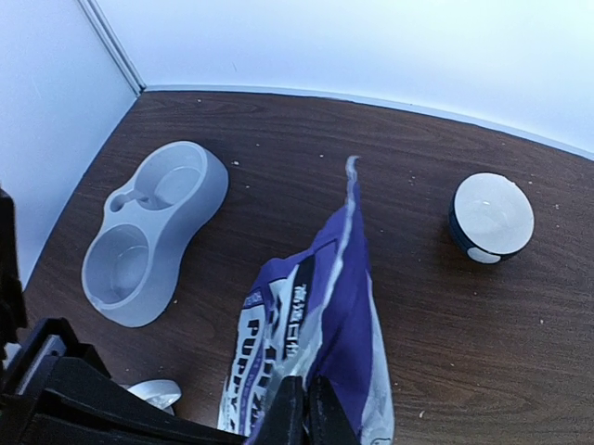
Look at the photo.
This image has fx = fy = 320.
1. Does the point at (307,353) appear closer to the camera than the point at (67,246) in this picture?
yes
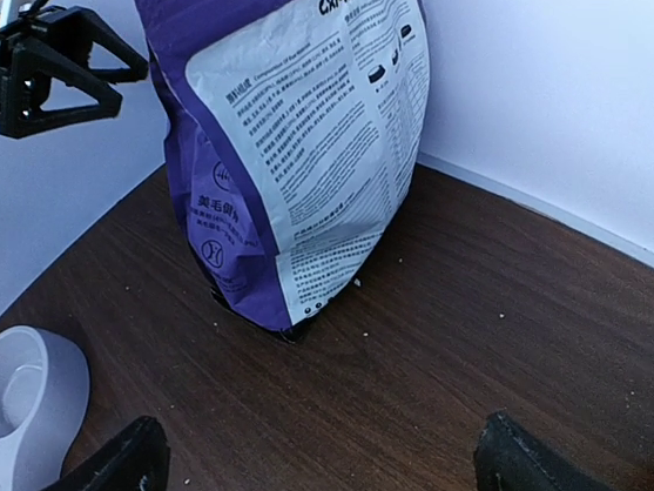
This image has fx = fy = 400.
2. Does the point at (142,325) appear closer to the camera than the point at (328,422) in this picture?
no
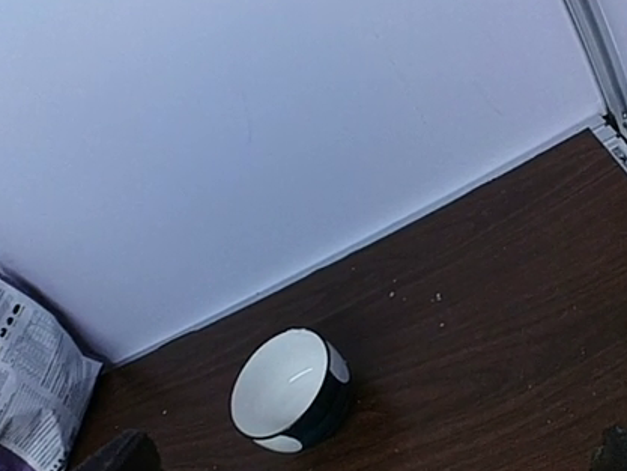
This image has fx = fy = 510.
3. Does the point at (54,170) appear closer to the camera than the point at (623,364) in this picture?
no
